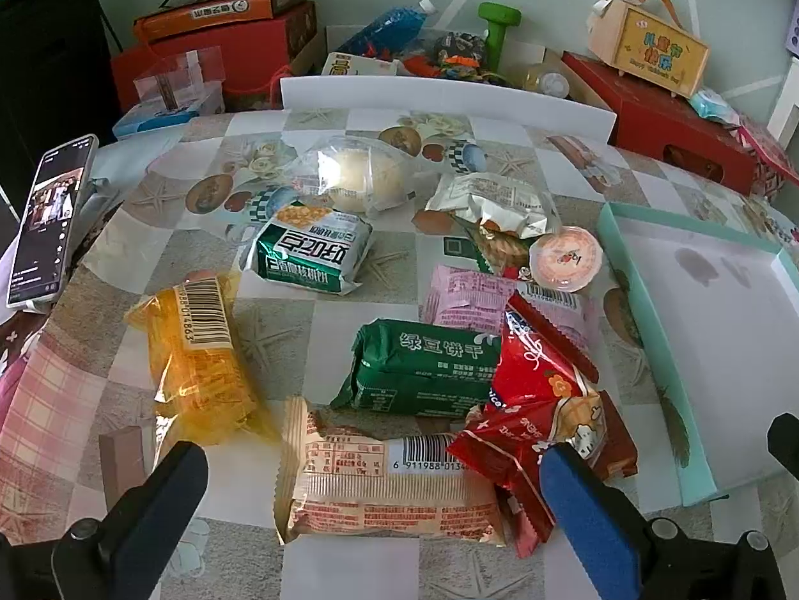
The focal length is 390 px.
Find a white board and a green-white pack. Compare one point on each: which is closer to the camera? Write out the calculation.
White board: pixel (438, 98), depth: about 37.9 cm
Green-white pack: pixel (310, 252), depth: about 22.3 cm
Comparison: 22.3 < 37.9
Closer: green-white pack
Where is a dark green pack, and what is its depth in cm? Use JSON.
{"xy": [425, 367], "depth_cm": 16.4}
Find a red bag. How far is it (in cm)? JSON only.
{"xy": [540, 412], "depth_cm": 12.4}
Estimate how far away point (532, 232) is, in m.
0.23
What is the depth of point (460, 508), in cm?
14.4
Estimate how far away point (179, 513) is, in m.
0.09
